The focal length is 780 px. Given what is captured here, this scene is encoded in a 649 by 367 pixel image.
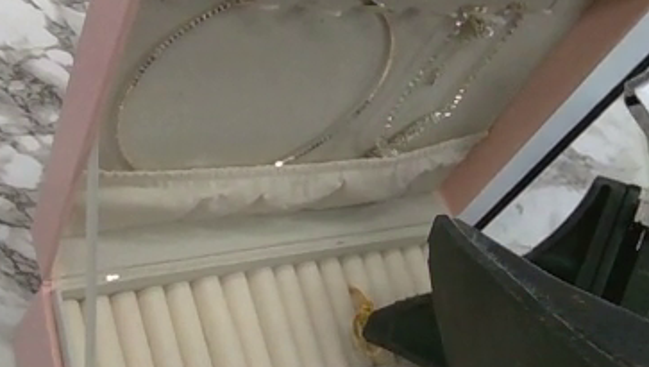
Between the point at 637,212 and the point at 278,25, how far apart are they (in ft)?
0.490

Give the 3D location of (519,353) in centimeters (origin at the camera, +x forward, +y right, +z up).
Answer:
(10.7, 2.5, -2.2)

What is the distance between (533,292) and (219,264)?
257mm

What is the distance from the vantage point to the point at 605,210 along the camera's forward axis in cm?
30.8

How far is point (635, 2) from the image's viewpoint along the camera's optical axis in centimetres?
32.9

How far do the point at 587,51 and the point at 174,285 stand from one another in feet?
0.697

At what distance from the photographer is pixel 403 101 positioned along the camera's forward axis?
34.3 cm

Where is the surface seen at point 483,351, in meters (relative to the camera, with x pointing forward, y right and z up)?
(0.121, 0.024, -0.025)

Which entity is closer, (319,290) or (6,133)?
(319,290)

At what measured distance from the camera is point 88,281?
309 mm

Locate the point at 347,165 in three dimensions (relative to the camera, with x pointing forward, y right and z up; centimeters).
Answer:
(35.6, 1.0, 0.8)

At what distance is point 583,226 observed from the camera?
314mm

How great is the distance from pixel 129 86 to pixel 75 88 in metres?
0.019

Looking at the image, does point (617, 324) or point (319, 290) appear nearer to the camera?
point (617, 324)

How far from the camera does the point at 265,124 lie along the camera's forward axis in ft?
1.039

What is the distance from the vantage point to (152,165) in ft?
1.004

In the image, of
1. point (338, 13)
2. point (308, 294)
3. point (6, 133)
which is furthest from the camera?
point (6, 133)

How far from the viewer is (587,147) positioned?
0.659 m

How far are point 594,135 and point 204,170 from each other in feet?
1.471

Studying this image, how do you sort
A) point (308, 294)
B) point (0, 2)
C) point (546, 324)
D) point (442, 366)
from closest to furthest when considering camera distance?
point (546, 324)
point (442, 366)
point (308, 294)
point (0, 2)

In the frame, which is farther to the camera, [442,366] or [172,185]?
[442,366]

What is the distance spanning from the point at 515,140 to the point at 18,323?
0.844 feet

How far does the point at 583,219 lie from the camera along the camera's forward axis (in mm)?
314
